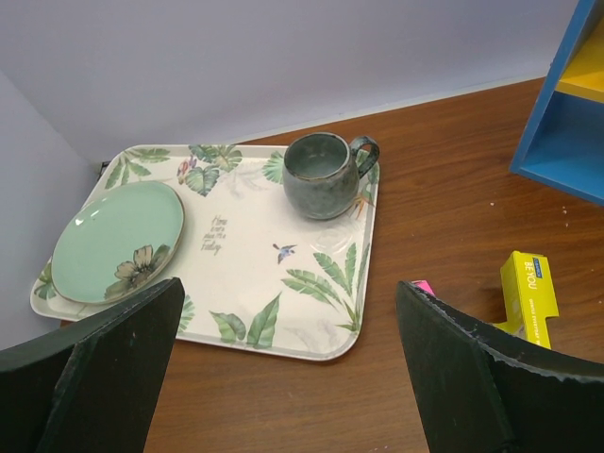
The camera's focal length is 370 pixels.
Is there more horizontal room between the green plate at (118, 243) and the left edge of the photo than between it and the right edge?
no

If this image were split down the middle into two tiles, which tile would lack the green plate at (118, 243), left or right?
right

